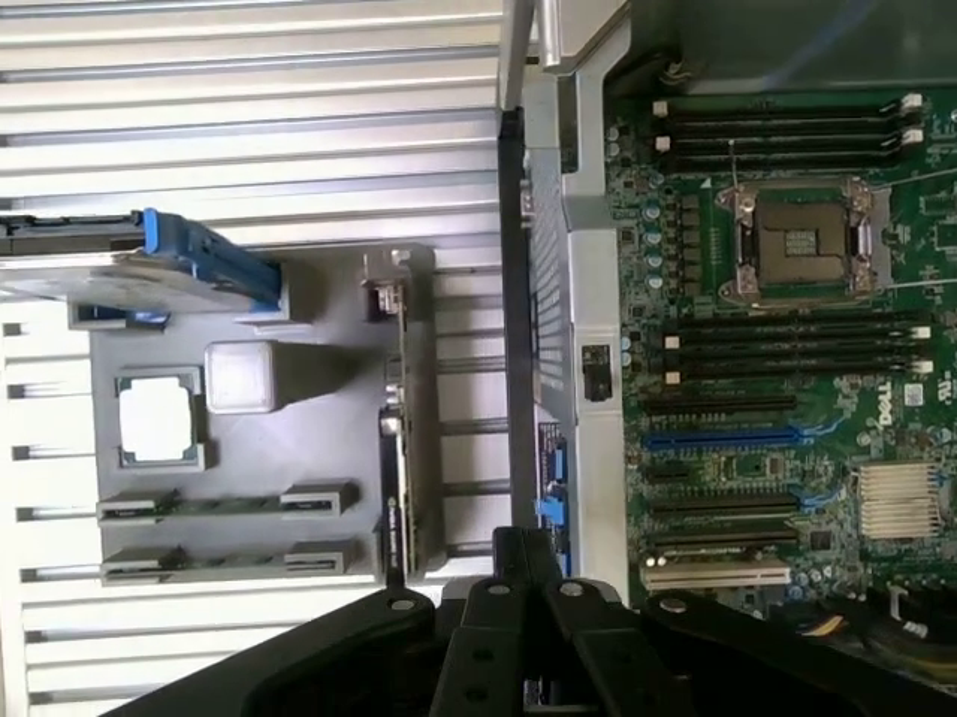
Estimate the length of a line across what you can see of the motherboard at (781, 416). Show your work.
True span ≈ 31.4 cm
Endpoints: (781, 96), (781, 617)
Apparent span = 617 - 96 = 521 px
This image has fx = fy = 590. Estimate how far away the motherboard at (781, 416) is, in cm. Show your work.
Distance = focal length × true span / apparent span = 590 × 31.4 / 521 = 35.6 cm
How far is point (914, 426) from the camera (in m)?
0.35
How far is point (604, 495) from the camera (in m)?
0.20
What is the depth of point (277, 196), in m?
0.38
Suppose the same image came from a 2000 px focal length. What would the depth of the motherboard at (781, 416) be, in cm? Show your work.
Distance = focal length × true span / apparent span = 2000 × 31.4 / 521 = 120.5 cm
